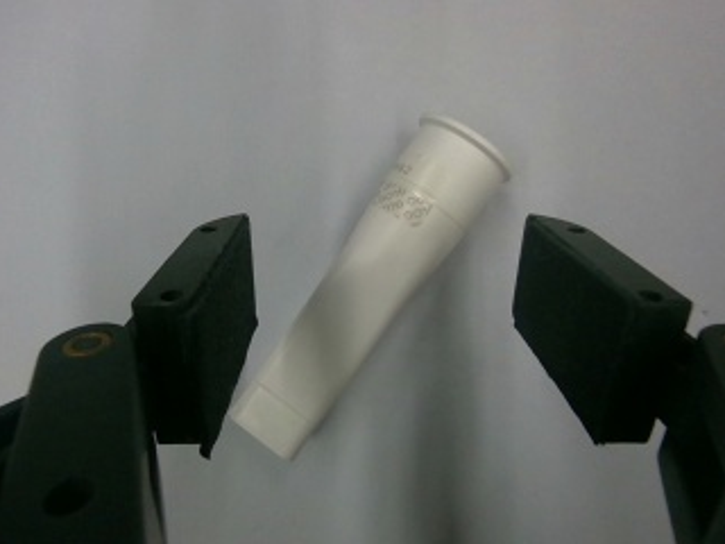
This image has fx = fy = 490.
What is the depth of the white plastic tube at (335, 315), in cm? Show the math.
Physical size ≈ 8.8 cm
Edges: (248, 429), (475, 135)
Size in the image = √((475 − 248)² + (429 − 135)²) = 371 px
Depth = focal length × physical size / size in the image = 490 × 8.8 / 371 = 11.6 cm
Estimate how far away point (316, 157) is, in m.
0.14
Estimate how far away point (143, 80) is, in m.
0.15
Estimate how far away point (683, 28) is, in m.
0.13
